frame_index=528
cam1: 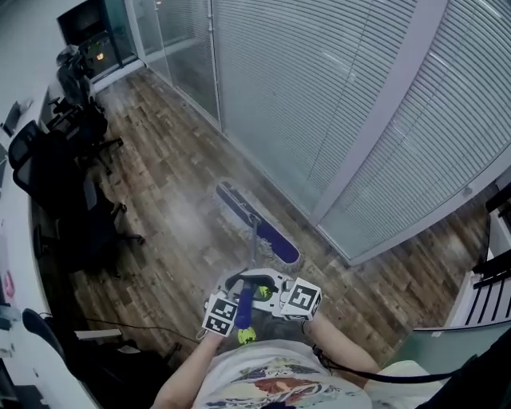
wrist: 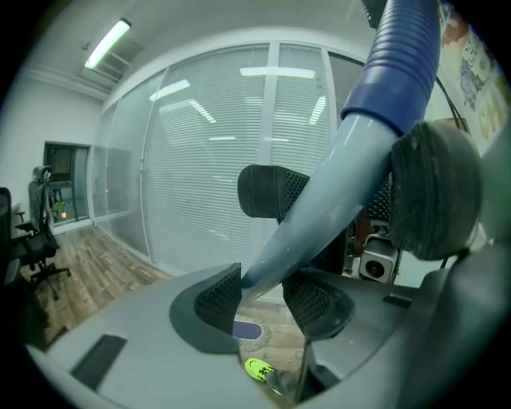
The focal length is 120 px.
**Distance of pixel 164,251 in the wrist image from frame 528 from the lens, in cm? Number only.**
107.0

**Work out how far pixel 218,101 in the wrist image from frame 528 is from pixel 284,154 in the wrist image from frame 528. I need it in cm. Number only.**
70.0

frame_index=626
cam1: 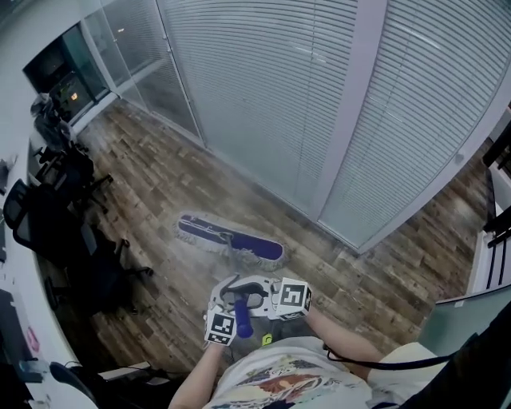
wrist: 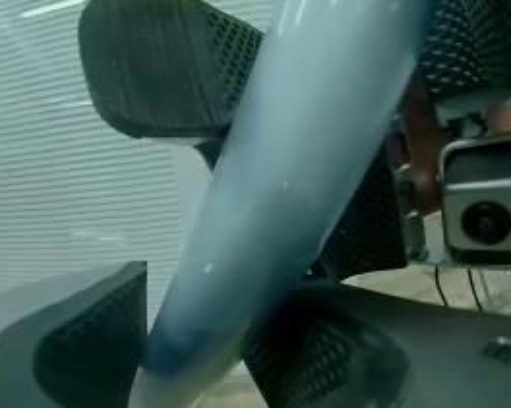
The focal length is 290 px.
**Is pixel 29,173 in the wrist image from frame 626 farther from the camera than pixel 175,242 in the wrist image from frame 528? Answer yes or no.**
no

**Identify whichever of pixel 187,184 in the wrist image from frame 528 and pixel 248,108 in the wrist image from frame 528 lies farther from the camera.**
pixel 187,184 in the wrist image from frame 528

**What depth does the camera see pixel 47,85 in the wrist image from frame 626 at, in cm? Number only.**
65.1

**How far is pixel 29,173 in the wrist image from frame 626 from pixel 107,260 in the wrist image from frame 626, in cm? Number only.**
37.3

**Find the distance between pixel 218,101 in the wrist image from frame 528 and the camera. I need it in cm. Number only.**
77.3

